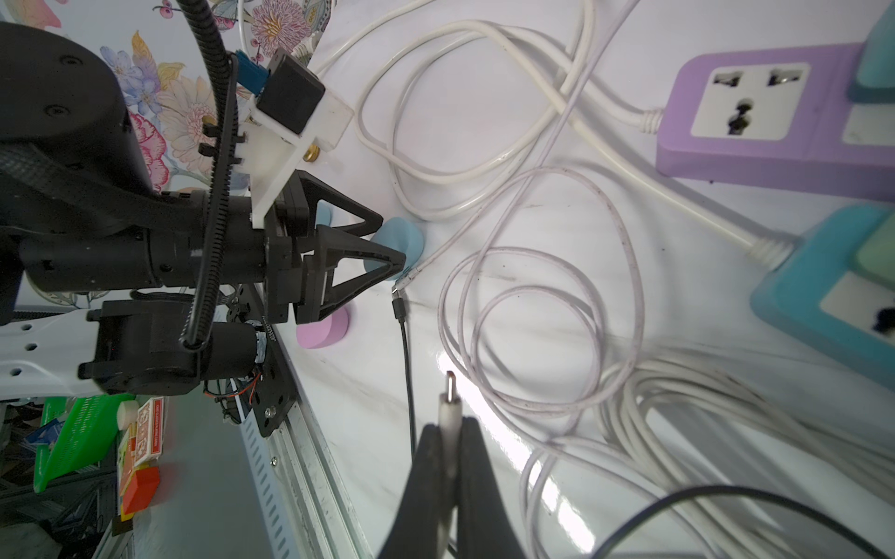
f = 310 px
Toward the purple power strip at x=756, y=120, the white charging plug at x=448, y=401 must move in the image in this vertical direction: up.
To place the white charging plug at x=448, y=401 at the purple power strip at x=756, y=120, the robot would have to move it horizontally to the right in the image.
the depth move for the white charging plug at x=448, y=401 to reach the purple power strip at x=756, y=120, relative to the camera, is farther
